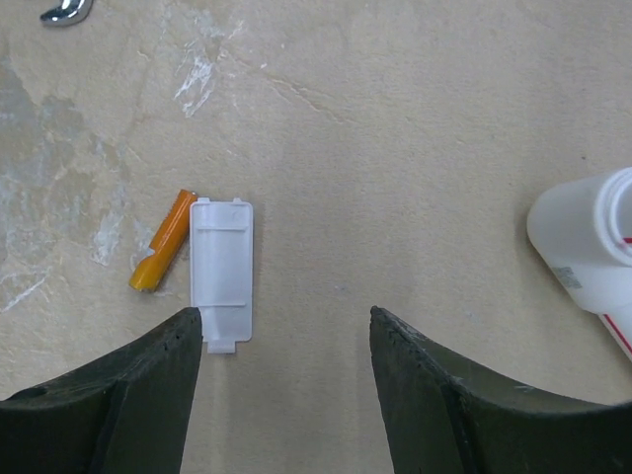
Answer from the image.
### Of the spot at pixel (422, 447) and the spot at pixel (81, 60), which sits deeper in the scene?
the spot at pixel (81, 60)

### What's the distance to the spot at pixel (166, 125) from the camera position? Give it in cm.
17.2 cm

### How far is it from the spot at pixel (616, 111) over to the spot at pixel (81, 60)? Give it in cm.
23.2 cm

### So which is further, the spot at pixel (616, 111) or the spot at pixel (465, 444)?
the spot at pixel (616, 111)

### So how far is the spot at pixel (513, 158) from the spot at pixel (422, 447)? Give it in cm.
14.2 cm

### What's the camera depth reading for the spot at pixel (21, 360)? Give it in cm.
16.1 cm

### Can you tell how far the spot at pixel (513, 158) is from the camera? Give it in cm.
19.2 cm

